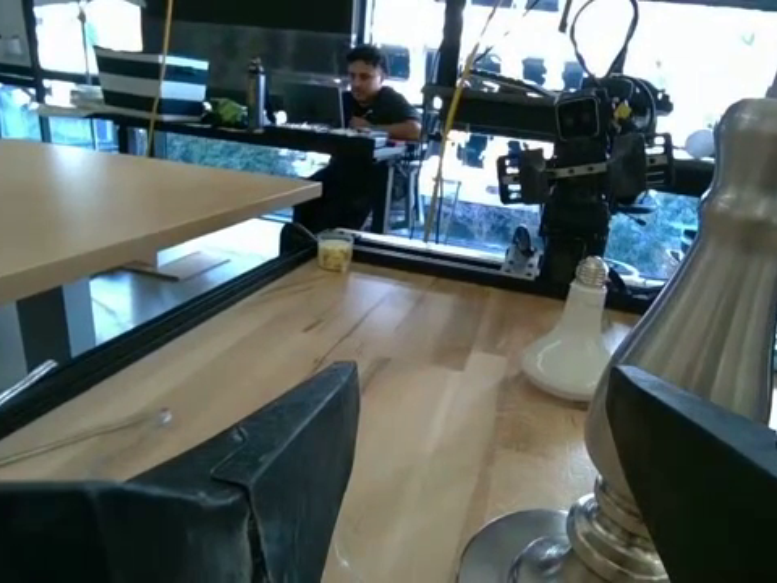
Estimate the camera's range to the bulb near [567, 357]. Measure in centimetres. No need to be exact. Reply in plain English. I'd say 50 cm.
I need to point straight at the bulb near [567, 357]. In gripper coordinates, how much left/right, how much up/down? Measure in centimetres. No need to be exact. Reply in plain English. Shift 13 cm to the right and 17 cm down.
